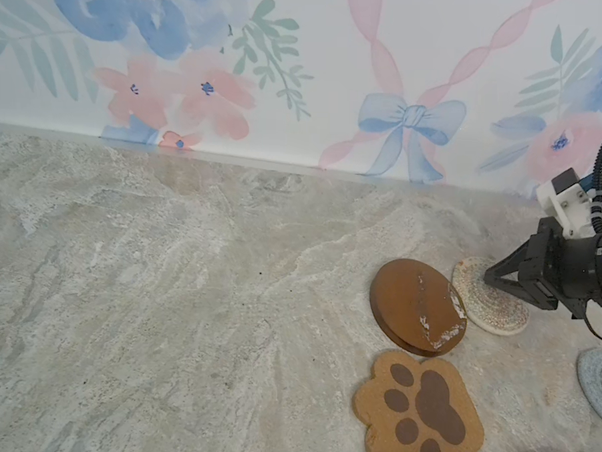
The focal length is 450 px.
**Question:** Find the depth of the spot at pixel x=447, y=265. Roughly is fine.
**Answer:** about 20in

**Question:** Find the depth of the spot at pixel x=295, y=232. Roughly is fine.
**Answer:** about 19in

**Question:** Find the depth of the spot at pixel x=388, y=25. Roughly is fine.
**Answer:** about 19in

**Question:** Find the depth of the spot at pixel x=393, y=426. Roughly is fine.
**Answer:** about 14in

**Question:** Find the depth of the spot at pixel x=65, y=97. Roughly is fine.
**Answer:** about 19in

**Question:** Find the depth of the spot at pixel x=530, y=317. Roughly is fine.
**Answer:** about 19in

